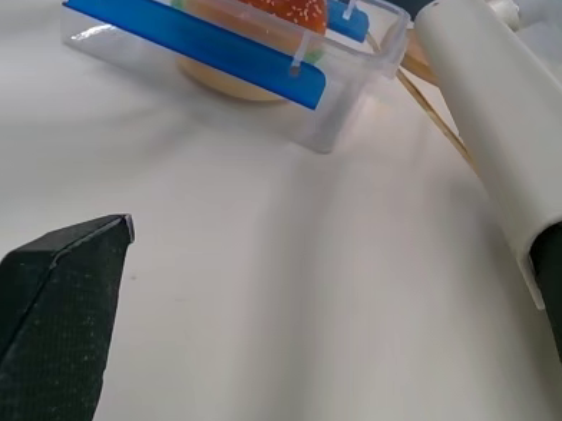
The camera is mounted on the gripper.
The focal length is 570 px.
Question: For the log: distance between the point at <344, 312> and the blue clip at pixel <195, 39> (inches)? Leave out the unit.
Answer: 6.6

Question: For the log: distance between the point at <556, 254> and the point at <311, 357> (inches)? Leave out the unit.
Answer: 5.1

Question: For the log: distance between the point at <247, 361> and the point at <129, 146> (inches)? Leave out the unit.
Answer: 5.5

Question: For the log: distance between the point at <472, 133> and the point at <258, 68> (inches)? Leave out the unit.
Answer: 7.0

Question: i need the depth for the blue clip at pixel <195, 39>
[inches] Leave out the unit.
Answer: 11.9

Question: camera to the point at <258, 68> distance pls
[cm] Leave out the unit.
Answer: 29.9

